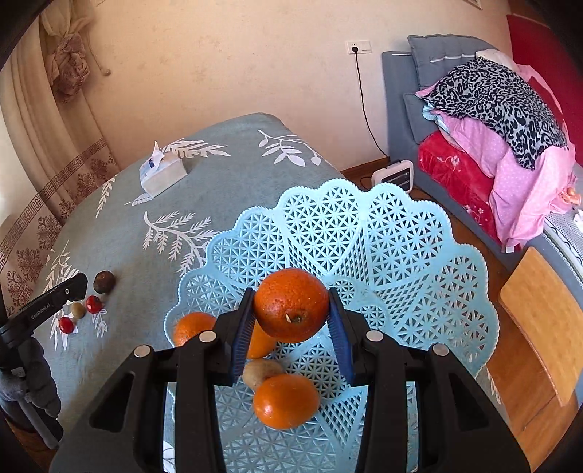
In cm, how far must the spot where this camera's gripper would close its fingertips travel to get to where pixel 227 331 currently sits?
5.2

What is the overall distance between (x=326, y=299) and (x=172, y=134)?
1.258 metres

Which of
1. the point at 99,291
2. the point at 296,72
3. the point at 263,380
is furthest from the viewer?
the point at 296,72

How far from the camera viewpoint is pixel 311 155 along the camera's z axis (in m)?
0.339

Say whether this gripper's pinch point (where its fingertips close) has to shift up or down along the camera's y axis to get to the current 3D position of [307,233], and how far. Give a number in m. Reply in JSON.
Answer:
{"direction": "up", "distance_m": 0.041}

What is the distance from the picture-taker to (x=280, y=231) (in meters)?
0.201

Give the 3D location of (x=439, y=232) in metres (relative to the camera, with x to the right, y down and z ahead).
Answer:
(0.096, -0.004, 0.120)

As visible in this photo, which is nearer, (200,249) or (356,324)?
(356,324)

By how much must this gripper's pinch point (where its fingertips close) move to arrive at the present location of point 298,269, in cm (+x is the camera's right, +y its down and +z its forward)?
(0.4, -2.0, -1.3)

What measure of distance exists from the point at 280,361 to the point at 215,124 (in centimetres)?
61.3

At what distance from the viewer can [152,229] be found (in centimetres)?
31.8

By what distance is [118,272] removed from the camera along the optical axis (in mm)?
270

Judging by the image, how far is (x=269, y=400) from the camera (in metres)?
0.101

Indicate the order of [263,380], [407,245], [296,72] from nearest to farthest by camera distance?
[263,380] → [407,245] → [296,72]

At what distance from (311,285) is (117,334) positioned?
256mm

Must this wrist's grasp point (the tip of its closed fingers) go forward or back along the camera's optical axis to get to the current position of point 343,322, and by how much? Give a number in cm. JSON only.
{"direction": "back", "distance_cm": 3.9}

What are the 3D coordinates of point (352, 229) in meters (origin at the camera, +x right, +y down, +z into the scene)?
(0.052, -0.008, 0.180)

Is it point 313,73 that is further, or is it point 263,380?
point 313,73

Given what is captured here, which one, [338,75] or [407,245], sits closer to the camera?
[407,245]

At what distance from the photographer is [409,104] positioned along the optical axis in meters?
1.025

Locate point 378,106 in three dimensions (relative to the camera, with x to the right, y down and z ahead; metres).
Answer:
(0.594, -0.884, 1.220)

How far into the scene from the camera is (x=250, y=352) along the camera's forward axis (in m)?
0.141

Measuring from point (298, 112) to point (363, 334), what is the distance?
131.2 centimetres

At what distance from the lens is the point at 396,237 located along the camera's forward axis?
15.3 centimetres

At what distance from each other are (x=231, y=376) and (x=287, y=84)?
130.6 centimetres

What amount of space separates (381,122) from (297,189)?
149.3 centimetres

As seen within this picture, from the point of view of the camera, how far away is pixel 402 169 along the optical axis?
114.0 cm
